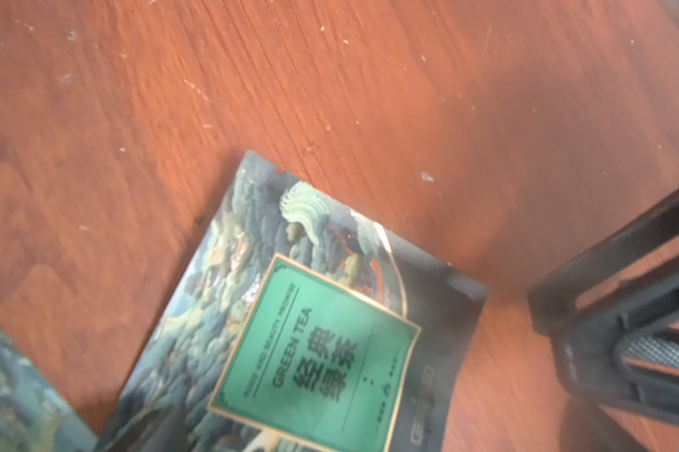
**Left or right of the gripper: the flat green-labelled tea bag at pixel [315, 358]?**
My answer: left.

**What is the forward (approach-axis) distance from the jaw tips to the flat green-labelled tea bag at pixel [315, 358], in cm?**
2.5 cm more.

